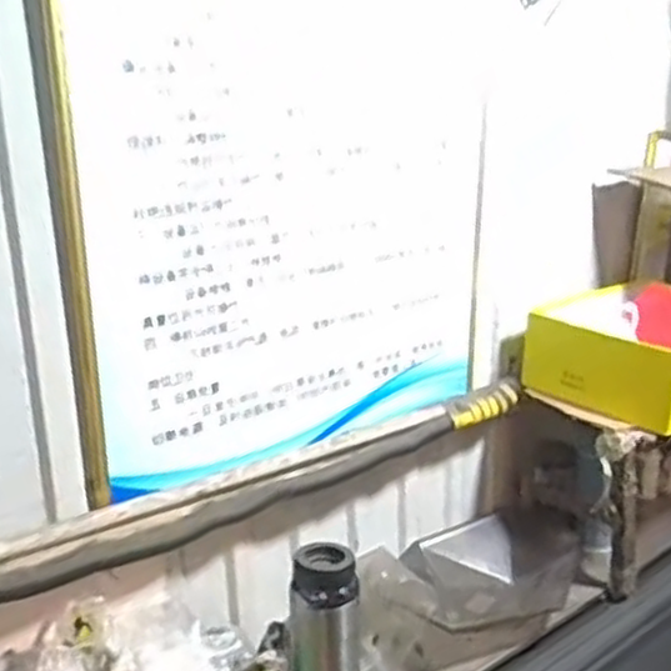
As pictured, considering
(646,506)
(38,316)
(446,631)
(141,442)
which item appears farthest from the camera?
(646,506)

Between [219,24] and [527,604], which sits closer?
[219,24]

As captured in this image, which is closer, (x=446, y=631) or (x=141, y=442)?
(x=141, y=442)

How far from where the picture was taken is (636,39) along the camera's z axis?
1.334 m

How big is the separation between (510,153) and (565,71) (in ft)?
0.466

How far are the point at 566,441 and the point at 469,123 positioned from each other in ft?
1.850

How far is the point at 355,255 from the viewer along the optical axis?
1.118 m

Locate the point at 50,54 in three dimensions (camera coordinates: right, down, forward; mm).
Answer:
(-246, -243, 812)

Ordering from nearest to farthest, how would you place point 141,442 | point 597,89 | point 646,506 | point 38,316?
1. point 38,316
2. point 141,442
3. point 597,89
4. point 646,506

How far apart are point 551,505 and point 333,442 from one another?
0.412 m

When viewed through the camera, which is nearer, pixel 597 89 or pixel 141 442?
pixel 141 442

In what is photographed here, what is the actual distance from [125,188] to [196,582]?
19.11 inches

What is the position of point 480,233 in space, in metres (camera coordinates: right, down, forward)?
(0.206, -0.145, 1.257)

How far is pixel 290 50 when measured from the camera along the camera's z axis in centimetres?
96.2

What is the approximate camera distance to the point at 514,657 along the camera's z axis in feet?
3.918

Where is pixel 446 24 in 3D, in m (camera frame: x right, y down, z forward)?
(0.139, -0.384, 1.117)

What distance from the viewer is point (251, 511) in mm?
1074

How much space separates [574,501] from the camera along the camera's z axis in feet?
4.396

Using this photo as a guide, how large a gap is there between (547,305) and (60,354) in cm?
72.8

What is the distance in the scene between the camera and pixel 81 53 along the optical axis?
82.6 centimetres

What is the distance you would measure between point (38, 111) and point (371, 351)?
0.516 metres

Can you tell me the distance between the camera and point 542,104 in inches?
49.14

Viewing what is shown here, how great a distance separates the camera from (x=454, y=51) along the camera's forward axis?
1.134 metres
